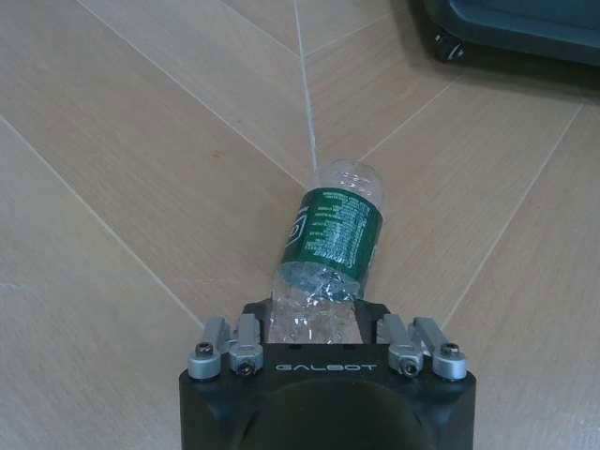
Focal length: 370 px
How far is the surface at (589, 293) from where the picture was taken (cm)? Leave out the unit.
27.8
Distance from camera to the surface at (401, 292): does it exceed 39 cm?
no
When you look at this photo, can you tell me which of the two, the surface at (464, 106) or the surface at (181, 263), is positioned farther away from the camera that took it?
surface at (464, 106)
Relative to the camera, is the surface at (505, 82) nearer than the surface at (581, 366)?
no
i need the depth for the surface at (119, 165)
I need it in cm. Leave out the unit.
28.2
